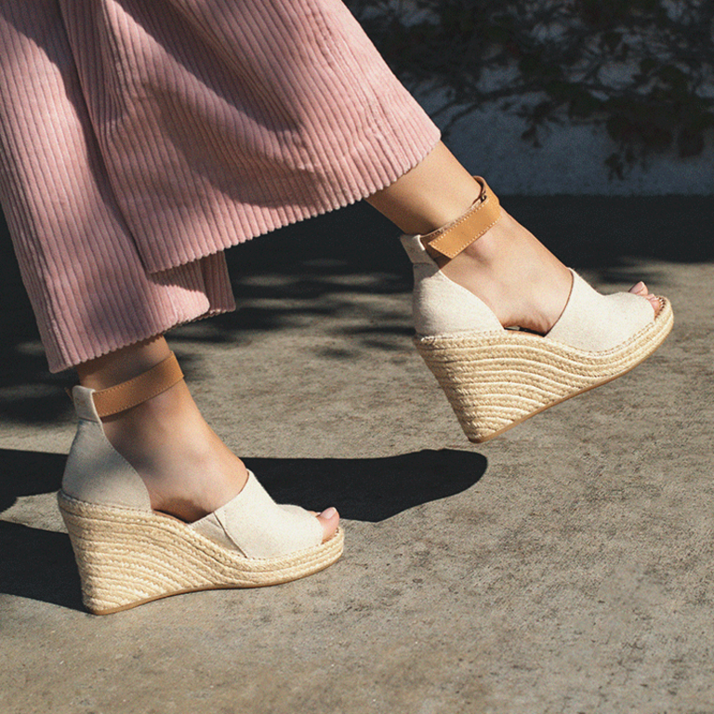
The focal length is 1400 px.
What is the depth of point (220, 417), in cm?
155.8
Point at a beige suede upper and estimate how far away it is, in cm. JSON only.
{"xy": [220, 525], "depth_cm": 116.7}
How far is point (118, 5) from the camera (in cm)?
106.2
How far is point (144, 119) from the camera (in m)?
1.078
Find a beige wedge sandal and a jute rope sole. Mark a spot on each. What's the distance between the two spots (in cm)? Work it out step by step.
Beige wedge sandal: at (166, 541), depth ≈ 116.7 cm
Jute rope sole: at (166, 558), depth ≈ 116.9 cm
Gap in the image plane ≈ 1.4 cm
Depth gap = 116.9 - 116.7 = 0.2 cm
Distance = sqrt(gap in the image plane^2 + depth gap^2) = sqrt(1.4^2 + 0.2^2) = 1.4 cm
